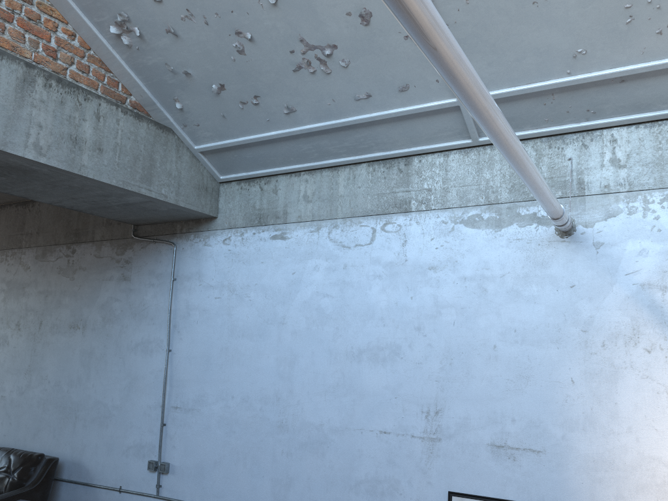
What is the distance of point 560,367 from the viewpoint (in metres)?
3.94

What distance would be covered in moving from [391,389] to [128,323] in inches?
117

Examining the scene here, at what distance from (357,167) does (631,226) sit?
2.16 meters

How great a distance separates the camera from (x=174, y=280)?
5762mm

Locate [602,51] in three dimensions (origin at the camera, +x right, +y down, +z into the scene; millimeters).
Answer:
(1659, -1232, 3575)

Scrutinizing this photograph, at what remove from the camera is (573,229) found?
13.2ft

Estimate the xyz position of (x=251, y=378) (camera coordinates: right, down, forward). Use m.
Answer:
(-0.73, 1.14, 5.14)

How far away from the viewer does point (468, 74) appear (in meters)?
1.81

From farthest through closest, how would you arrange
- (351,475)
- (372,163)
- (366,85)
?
(372,163) → (351,475) → (366,85)

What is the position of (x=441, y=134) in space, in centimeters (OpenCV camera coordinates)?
(83, -90, 447)

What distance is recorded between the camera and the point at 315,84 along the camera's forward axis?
4.35m

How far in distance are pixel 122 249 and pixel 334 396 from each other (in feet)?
9.74

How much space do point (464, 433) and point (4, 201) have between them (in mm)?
6233

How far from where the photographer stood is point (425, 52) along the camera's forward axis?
5.42 feet

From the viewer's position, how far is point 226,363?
5.30 meters

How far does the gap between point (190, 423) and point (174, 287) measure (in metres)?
1.32

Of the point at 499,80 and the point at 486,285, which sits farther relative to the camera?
the point at 486,285

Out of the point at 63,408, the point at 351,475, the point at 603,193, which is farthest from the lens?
the point at 63,408

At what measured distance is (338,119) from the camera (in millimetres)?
4594

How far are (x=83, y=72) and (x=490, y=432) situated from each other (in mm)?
4069

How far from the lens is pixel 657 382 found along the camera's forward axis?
144 inches

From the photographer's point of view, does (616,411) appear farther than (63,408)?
No
